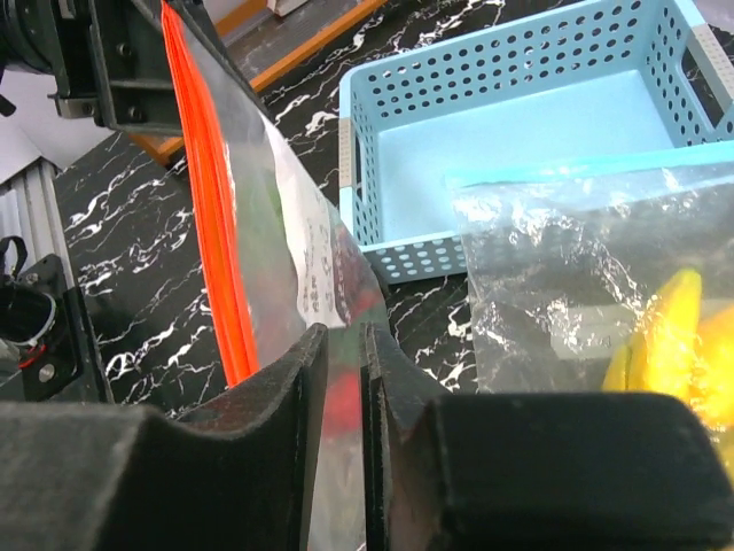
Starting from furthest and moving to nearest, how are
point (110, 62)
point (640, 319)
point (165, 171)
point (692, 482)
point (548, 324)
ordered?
point (165, 171)
point (548, 324)
point (640, 319)
point (110, 62)
point (692, 482)

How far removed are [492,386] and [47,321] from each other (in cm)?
49.7

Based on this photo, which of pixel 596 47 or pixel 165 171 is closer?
pixel 596 47

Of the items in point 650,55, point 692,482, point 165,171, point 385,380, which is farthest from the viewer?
point 165,171

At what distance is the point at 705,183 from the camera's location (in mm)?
283

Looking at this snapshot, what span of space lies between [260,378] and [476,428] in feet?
0.223

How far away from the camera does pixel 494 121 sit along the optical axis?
0.462 metres

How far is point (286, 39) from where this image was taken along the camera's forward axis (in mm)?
633

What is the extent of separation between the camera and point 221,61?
0.218 m

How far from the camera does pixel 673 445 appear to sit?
35 millimetres

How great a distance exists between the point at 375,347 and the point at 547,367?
22.4 centimetres

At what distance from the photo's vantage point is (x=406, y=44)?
558 mm

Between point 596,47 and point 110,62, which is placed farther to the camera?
point 596,47

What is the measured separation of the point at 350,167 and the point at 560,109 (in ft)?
0.742

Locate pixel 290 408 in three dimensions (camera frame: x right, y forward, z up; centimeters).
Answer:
(-1.5, 8.8, -2.5)

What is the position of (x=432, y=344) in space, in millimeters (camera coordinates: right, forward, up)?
(55, 382, -55)

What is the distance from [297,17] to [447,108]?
32.0 centimetres

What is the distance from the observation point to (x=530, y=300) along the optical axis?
30.7 centimetres

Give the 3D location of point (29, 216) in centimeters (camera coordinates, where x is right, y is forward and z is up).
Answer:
(-49.3, 65.0, 9.2)

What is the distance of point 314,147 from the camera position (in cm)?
52.8

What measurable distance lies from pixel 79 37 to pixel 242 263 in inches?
5.94

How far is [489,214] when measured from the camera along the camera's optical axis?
30.1 centimetres
